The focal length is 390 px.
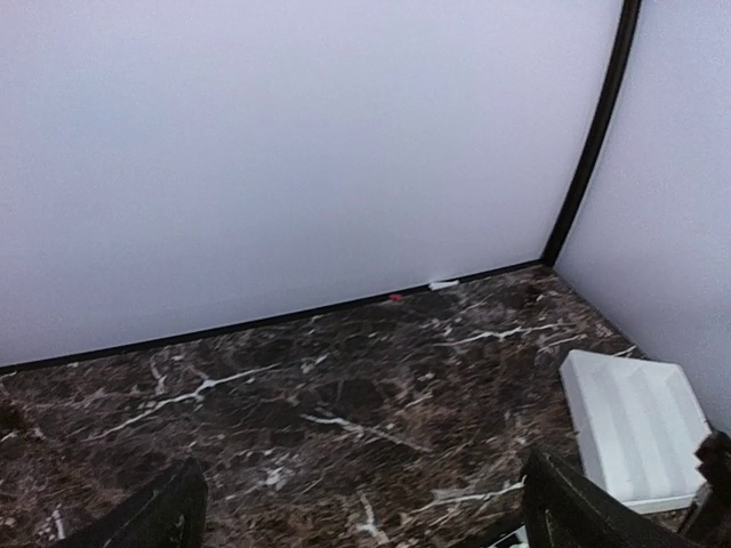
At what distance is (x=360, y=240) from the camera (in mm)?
621

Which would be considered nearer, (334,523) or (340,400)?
(334,523)

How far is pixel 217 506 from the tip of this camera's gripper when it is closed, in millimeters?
361

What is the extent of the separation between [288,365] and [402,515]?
25.6 centimetres

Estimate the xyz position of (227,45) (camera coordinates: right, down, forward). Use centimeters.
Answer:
(-14.2, -25.7, 37.0)

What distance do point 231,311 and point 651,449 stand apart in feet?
2.297

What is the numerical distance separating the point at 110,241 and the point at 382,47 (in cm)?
43.1

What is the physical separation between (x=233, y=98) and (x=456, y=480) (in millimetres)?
522

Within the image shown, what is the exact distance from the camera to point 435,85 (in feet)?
1.681

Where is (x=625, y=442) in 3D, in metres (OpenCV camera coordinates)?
(0.401, 0.247, 0.450)

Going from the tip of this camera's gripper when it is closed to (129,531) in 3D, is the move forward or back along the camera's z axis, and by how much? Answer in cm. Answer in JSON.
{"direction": "back", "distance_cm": 3.6}

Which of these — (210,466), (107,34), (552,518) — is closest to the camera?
(552,518)

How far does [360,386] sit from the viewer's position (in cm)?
52.2

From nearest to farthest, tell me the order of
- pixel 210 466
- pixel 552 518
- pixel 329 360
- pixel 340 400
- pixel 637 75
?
pixel 552 518 → pixel 210 466 → pixel 340 400 → pixel 329 360 → pixel 637 75

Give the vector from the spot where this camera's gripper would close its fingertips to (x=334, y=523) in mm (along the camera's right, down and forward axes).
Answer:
(-25, 210, 269)

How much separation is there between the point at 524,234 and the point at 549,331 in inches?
9.88

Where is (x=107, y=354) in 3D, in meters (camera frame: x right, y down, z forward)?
(-0.367, 0.117, 0.494)

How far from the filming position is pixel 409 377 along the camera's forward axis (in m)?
0.544

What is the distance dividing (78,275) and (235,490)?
34.4cm

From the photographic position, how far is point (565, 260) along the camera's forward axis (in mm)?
869

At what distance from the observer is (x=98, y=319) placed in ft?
1.601

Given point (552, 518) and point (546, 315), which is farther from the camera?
point (546, 315)

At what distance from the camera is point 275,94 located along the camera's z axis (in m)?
0.430

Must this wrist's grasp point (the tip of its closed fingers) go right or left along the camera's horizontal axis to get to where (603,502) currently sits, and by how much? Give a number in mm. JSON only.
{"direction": "right", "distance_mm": 49}

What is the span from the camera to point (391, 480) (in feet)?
1.348

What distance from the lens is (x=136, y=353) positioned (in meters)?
0.506

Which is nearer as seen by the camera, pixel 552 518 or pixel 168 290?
pixel 552 518
